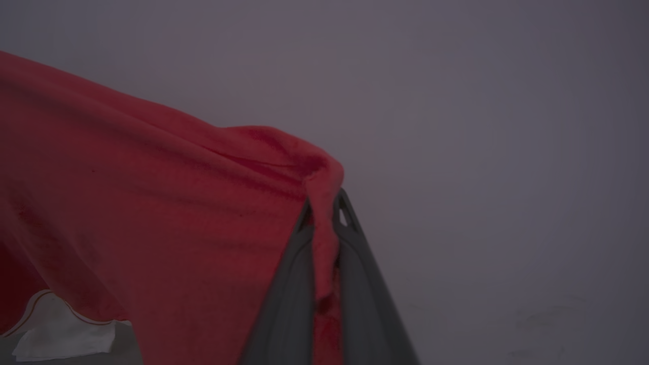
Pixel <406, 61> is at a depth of 263 millimeters.
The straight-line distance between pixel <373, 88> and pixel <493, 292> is 334 millimeters.
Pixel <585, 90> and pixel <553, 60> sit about 51 millimeters from each other.
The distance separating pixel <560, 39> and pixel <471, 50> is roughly 92 millimeters.
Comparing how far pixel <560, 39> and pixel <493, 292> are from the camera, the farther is pixel <493, 292>.
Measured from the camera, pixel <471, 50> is 252 millimeters away.
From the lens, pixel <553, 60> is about 245 millimeters away.
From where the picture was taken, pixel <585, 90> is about 250 millimeters away.
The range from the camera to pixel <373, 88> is 276 millimeters.
